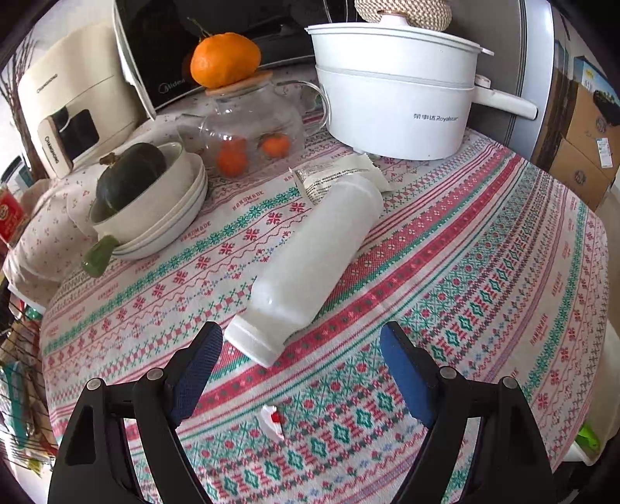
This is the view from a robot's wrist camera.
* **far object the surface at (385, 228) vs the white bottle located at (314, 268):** The surface at (385, 228).
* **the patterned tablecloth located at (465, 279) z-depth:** 17.1 centimeters.
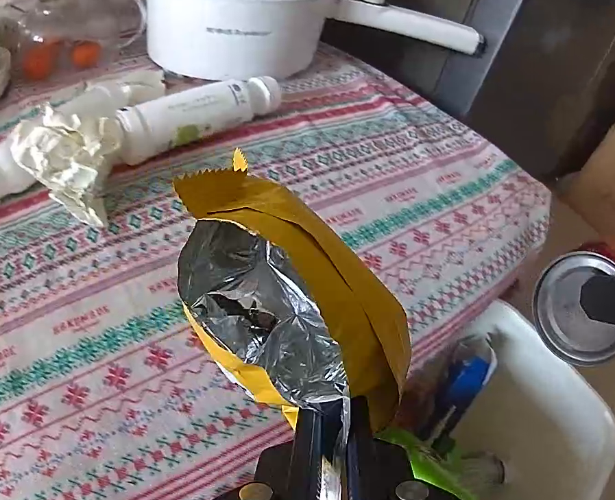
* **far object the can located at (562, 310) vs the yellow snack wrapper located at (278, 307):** The can.
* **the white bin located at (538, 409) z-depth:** 39.2 centimeters.
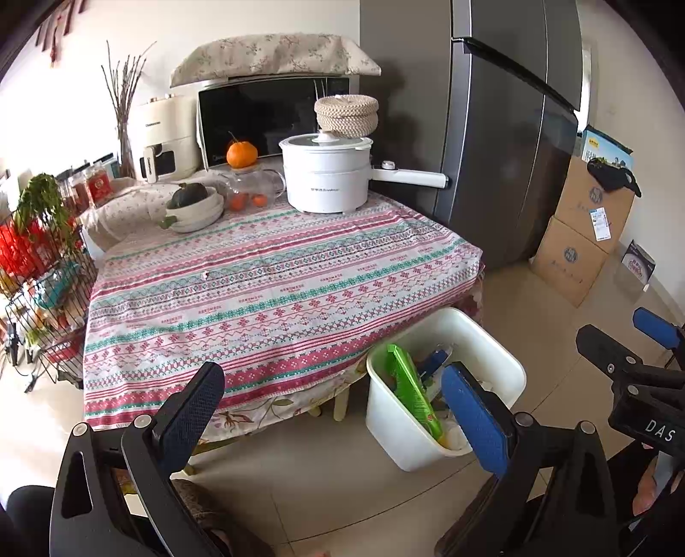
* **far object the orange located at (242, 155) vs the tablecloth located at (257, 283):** The orange.
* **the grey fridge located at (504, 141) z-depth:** 58.3 centimeters.
